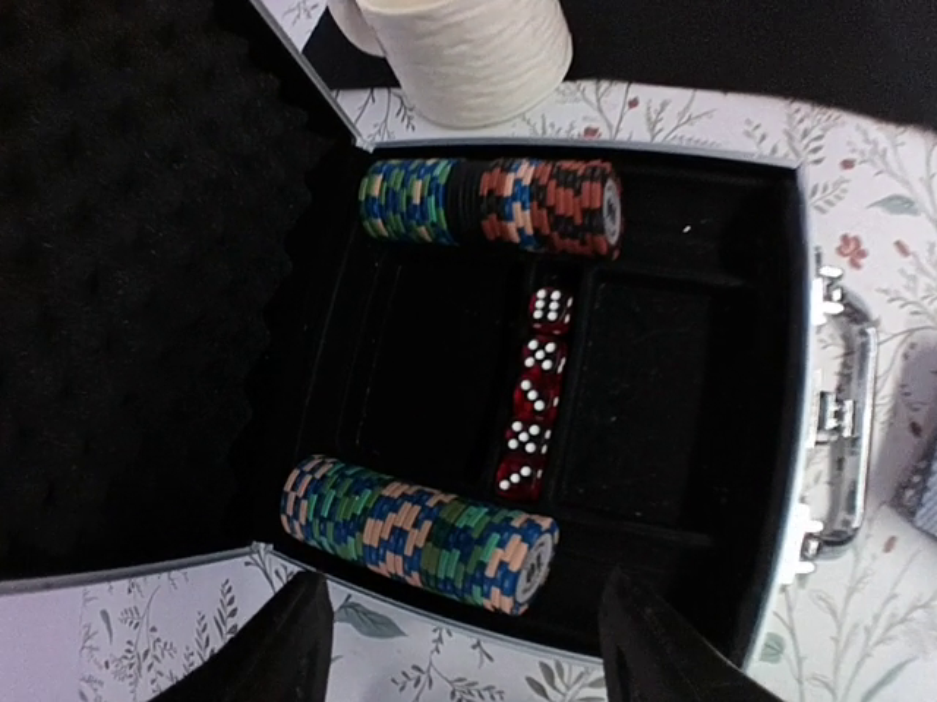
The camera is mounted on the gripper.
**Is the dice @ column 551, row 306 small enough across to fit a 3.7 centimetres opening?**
yep

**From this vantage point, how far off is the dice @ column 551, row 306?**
19.4 centimetres

